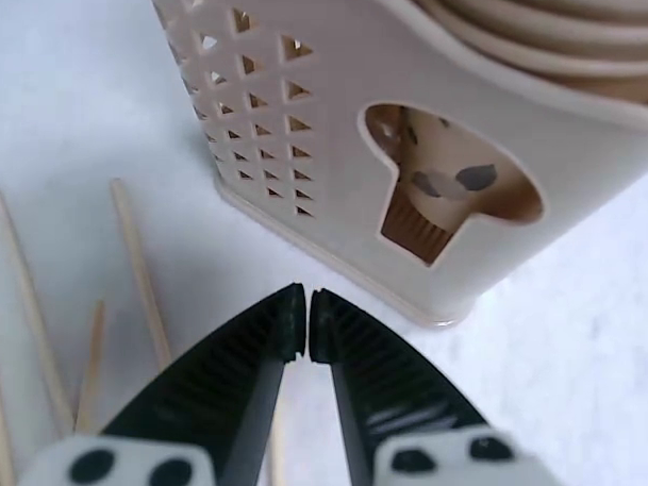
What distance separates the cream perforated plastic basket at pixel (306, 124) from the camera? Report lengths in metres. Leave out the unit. 0.146
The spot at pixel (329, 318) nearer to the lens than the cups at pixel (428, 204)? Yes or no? yes
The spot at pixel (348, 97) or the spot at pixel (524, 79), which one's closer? spot at pixel (524, 79)
